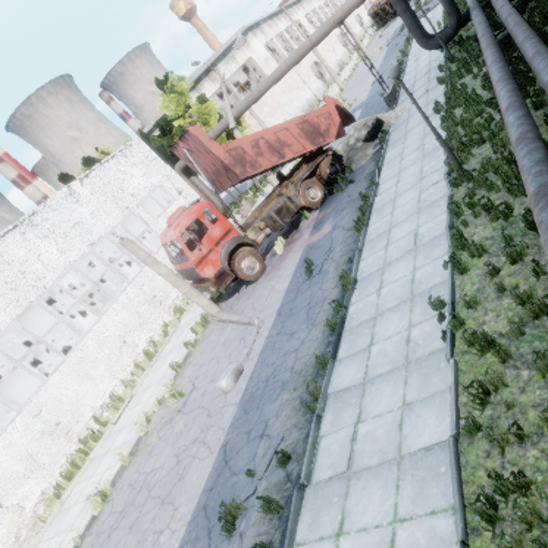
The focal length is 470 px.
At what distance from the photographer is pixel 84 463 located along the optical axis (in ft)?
60.4

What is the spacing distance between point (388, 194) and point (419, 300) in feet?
22.9

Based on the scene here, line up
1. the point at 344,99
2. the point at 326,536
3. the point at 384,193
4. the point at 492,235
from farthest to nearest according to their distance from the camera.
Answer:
the point at 344,99
the point at 384,193
the point at 492,235
the point at 326,536

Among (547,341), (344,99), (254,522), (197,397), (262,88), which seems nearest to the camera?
(547,341)

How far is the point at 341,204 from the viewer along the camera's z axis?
18883 millimetres

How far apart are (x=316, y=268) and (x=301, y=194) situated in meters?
5.88

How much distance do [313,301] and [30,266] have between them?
46.8ft

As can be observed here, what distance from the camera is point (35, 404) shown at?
64.4 ft

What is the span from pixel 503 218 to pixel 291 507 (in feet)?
22.8

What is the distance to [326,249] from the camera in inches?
640

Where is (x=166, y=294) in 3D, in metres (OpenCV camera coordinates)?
(-5.53, 1.16, 26.55)

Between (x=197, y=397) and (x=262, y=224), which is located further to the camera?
(x=262, y=224)

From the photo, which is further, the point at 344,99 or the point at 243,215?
the point at 344,99

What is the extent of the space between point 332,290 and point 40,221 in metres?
16.1

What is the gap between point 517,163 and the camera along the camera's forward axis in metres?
8.44

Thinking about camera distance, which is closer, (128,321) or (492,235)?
(492,235)

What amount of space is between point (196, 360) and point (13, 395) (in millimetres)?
13710

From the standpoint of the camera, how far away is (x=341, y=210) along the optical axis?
18312 millimetres

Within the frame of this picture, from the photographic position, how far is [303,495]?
7.98m

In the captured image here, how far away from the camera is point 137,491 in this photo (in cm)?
1322

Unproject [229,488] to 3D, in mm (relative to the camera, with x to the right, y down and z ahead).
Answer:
(-855, 4459, 9845)

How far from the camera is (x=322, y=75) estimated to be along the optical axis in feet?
181

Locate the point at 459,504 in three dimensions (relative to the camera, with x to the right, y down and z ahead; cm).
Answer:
(230, 287, 544)
